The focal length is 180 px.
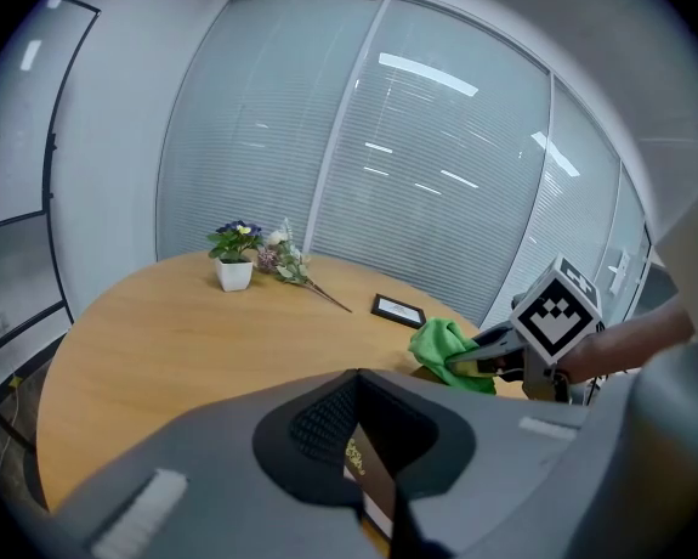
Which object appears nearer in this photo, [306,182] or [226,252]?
[226,252]

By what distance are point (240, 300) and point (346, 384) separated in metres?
0.332

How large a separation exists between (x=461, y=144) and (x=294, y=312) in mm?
991

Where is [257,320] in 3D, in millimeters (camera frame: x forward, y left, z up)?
(309, 164, -72)

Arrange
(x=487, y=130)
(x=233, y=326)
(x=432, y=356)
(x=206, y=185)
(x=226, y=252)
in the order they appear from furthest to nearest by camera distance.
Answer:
(x=206, y=185)
(x=487, y=130)
(x=226, y=252)
(x=233, y=326)
(x=432, y=356)

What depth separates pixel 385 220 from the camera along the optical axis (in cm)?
80.2

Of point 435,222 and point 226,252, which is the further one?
point 435,222

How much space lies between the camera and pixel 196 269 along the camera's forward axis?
15.51 inches

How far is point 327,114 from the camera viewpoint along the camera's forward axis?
0.655 m

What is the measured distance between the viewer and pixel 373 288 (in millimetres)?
617

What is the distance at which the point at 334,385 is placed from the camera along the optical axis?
3.48 inches

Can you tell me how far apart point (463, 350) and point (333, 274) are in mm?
490

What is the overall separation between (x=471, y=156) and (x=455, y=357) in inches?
36.84

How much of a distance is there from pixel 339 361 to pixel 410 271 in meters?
0.695

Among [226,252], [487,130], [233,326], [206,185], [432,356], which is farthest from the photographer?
[206,185]

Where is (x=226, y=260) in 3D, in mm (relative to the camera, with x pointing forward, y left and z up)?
(334, 247, 38)

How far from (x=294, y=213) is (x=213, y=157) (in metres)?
0.553

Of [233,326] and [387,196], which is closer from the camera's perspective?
[233,326]

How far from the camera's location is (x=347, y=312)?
0.422 metres

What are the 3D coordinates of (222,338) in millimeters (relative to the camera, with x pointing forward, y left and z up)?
(243, 192, -88)

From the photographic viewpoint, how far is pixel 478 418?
5.1 centimetres

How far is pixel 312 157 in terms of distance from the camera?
0.721 metres

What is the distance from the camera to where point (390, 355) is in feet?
1.039
